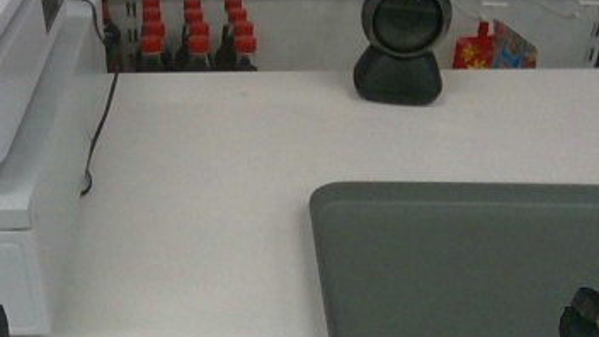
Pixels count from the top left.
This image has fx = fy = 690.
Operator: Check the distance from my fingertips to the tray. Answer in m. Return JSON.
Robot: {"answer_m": 0.409}
